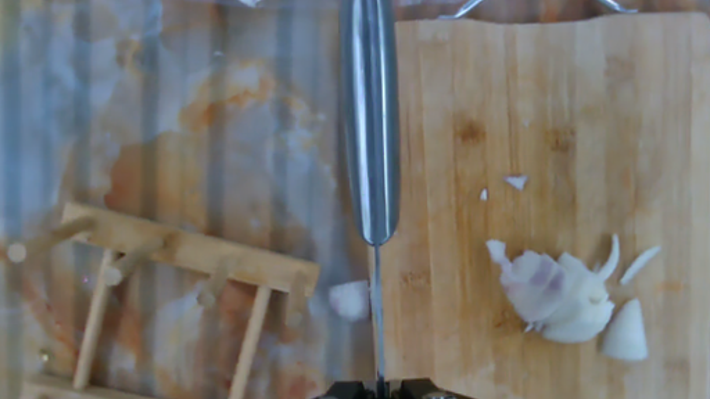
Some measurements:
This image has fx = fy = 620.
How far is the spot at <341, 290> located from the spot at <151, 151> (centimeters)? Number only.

15.0

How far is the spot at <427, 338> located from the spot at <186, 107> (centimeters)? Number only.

21.6

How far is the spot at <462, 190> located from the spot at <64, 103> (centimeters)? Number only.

25.4

